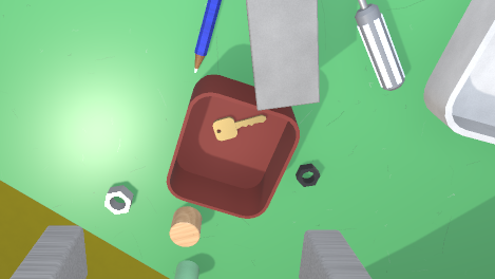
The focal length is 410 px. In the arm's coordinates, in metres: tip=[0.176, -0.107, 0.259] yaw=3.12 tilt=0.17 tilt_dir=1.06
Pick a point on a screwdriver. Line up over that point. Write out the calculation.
Screwdriver: at (374, 32)
Going straight down, the gripper lands at: (223, 36)
Offset right in the picture: about 0.116 m
Offset up in the picture: about 0.011 m
Picture right, in the arm's axes = (cos(yaw), sin(yaw)) = (cos(3.12), sin(3.12)) = (-1.000, 0.022)
Picture up, in the arm's axes = (-sin(yaw), cos(yaw)) = (-0.022, -1.000)
Move = offset right * picture right + offset up * picture up = 0.116 * (-1.000, 0.022) + 0.011 * (-0.022, -1.000) = (-0.116, -0.008) m
Goal = tip + move = (0.176, -0.107) + (-0.116, -0.008) = (0.060, -0.115) m
Length of the move = sqrt((-0.116)^2 + (-0.008)^2) = 0.116 m
Lined up to begin with (within 0.02 m)? 0.116 >= 0.02, so no
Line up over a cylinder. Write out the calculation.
Cylinder: at (186, 226)
Going straight down, the gripper lands at: (223, 36)
Offset right in the picture: about -0.028 m
Offset up in the picture: about -0.176 m
Picture right, in the arm's axes = (cos(yaw), sin(yaw)) = (cos(3.12), sin(3.12)) = (-1.000, 0.022)
Picture up, in the arm's axes = (-sin(yaw), cos(yaw)) = (-0.022, -1.000)
Move = offset right * picture right + offset up * picture up = -0.028 * (-1.000, 0.022) + (-0.176) * (-0.022, -1.000) = (0.032, 0.175) m
Goal = tip + move = (0.176, -0.107) + (0.032, 0.175) = (0.208, 0.068) m
Length of the move = sqrt(0.032^2 + 0.175^2) = 0.178 m
Lined up to begin with (within 0.02 m)? 0.178 >= 0.02, so no
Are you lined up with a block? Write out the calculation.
Block: at (284, 39)
Going straight down, the gripper lands at: (223, 36)
Offset right in the picture: about 0.043 m
Offset up in the picture: about 0.011 m
Picture right, in the arm's axes = (cos(yaw), sin(yaw)) = (cos(3.12), sin(3.12)) = (-1.000, 0.022)
Picture up, in the arm's axes = (-sin(yaw), cos(yaw)) = (-0.022, -1.000)
Move = offset right * picture right + offset up * picture up = 0.043 * (-1.000, 0.022) + 0.011 * (-0.022, -1.000) = (-0.043, -0.010) m
Goal = tip + move = (0.176, -0.107) + (-0.043, -0.010) = (0.133, -0.117) m
Length of the move = sqrt((-0.043)^2 + (-0.010)^2) = 0.044 m
Lined up (within 0.02 m)? 0.044 >= 0.02, so no
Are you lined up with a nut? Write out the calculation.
Nut: at (307, 169)
Going straight down, the gripper lands at: (223, 36)
Offset right in the picture: about 0.086 m
Offset up in the picture: about -0.115 m
Picture right, in the arm's axes = (cos(yaw), sin(yaw)) = (cos(3.12), sin(3.12)) = (-1.000, 0.022)
Picture up, in the arm's axes = (-sin(yaw), cos(yaw)) = (-0.022, -1.000)
Move = offset right * picture right + offset up * picture up = 0.086 * (-1.000, 0.022) + (-0.115) * (-0.022, -1.000) = (-0.083, 0.117) m
Goal = tip + move = (0.176, -0.107) + (-0.083, 0.117) = (0.093, 0.010) m
Length of the move = sqrt((-0.083)^2 + 0.117^2) = 0.143 m
Lined up (within 0.02 m)? 0.143 >= 0.02, so no
